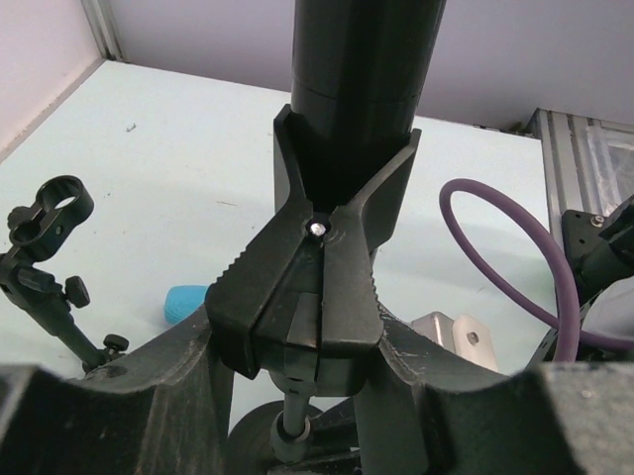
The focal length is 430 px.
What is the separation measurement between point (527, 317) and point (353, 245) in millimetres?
422

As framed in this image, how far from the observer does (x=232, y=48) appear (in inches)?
27.51

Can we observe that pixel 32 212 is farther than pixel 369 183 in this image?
Yes

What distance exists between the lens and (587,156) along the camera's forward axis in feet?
1.97

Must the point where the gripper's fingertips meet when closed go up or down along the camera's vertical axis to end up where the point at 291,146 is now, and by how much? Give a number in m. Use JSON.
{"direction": "up", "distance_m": 0.043}

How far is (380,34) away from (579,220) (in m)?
0.52

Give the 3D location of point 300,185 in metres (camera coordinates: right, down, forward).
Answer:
(-0.004, -0.013, 0.105)

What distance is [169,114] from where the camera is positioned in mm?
622

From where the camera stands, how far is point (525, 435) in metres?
0.04

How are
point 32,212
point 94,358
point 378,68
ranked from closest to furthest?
1. point 378,68
2. point 32,212
3. point 94,358

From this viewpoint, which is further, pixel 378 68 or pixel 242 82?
pixel 242 82

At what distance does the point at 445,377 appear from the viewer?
0.226 feet

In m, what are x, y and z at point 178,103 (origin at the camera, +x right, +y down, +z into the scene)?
(-0.210, -0.204, 0.638)

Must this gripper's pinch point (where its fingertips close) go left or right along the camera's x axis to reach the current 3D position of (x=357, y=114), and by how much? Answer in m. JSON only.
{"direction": "right", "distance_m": 0.017}

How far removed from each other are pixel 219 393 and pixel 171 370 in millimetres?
26

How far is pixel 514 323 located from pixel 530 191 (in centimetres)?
20.2

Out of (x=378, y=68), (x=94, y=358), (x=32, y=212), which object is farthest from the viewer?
(x=94, y=358)

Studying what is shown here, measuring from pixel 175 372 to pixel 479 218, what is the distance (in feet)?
1.68

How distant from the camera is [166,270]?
46.0cm

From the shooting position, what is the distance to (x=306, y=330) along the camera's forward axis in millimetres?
85

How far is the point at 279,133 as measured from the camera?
0.378ft

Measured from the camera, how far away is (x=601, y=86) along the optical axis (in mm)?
617

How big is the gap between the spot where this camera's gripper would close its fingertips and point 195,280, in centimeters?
33.0

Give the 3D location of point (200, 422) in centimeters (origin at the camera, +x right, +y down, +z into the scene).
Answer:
(-2.2, 3.5, 7.9)

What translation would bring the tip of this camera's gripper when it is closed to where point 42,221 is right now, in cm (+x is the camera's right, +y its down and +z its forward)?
(-15.9, -2.9, 10.1)

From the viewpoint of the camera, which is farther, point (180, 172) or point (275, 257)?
point (180, 172)

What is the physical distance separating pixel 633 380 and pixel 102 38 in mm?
865
